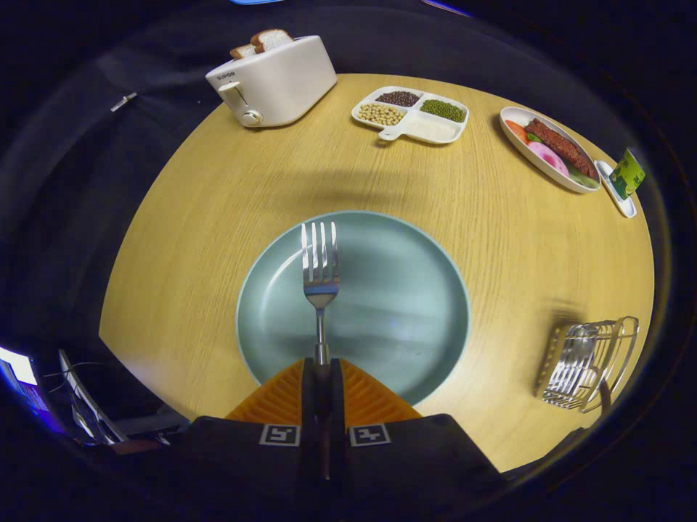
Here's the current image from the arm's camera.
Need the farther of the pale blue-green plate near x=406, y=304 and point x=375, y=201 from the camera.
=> point x=375, y=201
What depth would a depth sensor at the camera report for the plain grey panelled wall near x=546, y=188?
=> not visible
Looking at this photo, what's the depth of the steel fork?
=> 15.8 centimeters
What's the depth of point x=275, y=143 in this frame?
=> 31.5 centimeters
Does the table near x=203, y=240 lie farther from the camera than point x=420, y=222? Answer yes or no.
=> yes
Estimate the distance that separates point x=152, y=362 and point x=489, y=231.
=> 46.9 centimeters
